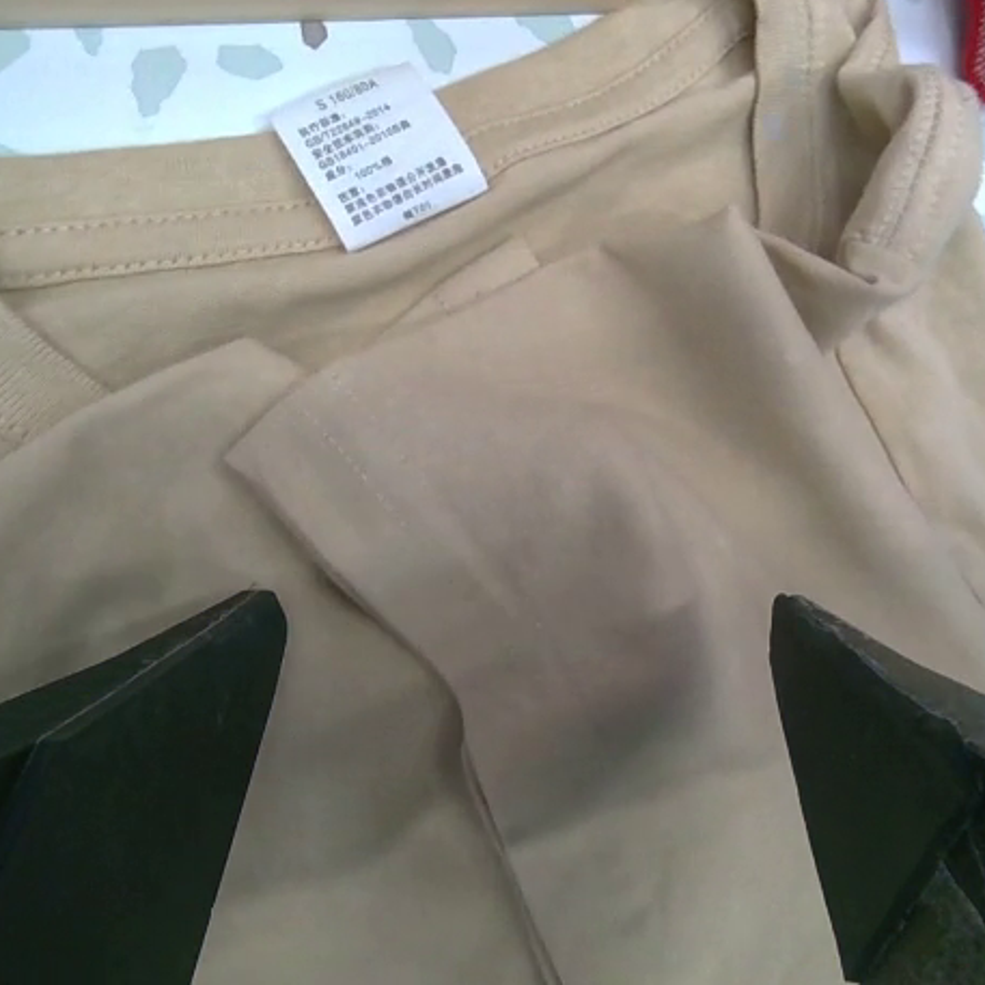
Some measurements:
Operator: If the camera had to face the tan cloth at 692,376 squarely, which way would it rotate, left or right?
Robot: right
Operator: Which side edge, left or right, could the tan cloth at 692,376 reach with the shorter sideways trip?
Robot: right
